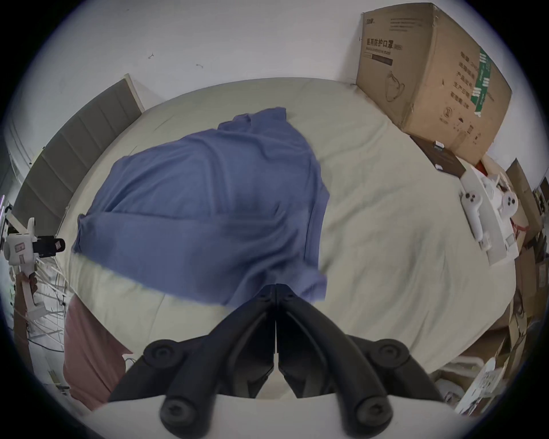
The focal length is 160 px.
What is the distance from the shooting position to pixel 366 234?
202mm

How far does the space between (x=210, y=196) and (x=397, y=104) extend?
25.07 inches

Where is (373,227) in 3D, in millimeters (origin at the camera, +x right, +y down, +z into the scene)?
(142, 10, 206)

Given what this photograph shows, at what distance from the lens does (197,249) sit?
196 mm

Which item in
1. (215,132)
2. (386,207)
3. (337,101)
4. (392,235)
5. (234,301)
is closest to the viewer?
(234,301)

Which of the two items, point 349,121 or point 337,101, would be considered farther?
point 337,101

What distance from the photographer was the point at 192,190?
0.858 feet

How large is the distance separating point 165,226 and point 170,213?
1.24 inches

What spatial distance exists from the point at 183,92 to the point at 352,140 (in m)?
1.13

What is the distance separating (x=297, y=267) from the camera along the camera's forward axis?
0.593ft

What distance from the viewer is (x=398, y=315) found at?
0.14 metres

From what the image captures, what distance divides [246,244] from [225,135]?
25.1 centimetres

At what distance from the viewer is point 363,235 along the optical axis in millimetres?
202

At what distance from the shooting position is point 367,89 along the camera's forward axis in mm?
532

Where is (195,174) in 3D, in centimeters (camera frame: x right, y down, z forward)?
(-15.3, -8.7, 28.2)

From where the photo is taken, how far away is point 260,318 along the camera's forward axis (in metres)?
0.07

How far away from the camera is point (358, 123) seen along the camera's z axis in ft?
1.18

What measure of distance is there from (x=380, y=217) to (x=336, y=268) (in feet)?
0.36

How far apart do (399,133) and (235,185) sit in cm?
49.5

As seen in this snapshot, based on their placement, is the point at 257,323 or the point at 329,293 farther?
the point at 329,293

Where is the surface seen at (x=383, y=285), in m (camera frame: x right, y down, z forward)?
(0.138, 0.083, 0.165)

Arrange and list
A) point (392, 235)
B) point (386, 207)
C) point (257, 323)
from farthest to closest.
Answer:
point (386, 207), point (392, 235), point (257, 323)

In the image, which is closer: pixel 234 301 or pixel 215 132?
pixel 234 301
